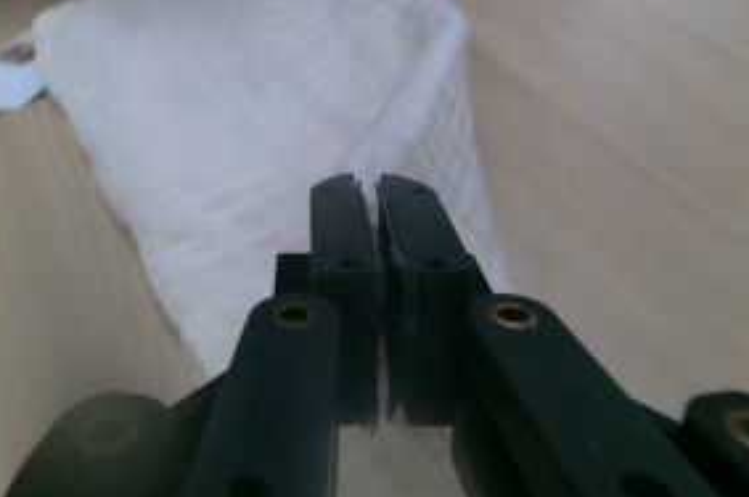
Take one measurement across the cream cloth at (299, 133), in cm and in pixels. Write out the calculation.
True size ≈ 13.8 cm
Edge pixels: (104, 192), (464, 85)
Size in the image = √((464 - 104)² + (192 - 85)²) = 376 px
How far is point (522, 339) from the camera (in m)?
0.065
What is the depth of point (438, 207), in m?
0.093
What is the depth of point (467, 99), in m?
0.213
